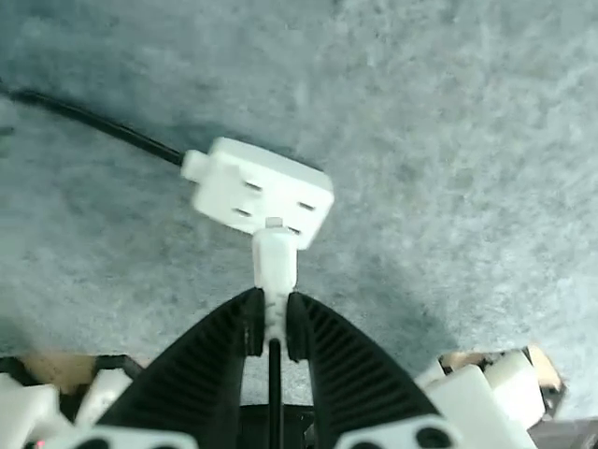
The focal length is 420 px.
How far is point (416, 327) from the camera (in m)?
0.229
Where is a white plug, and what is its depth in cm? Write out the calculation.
Location: (249, 184)
Endpoints: (183, 163), (325, 218)
Size in pixels = √((325 − 183)² + (218 − 163)²) = 152 px
Physical size ≈ 5.7 cm
Depth = focal length × physical size ÷ size in pixels = 420 × 5.7 ÷ 152 = 15.8 cm
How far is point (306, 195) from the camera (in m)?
0.158
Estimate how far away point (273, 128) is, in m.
0.163
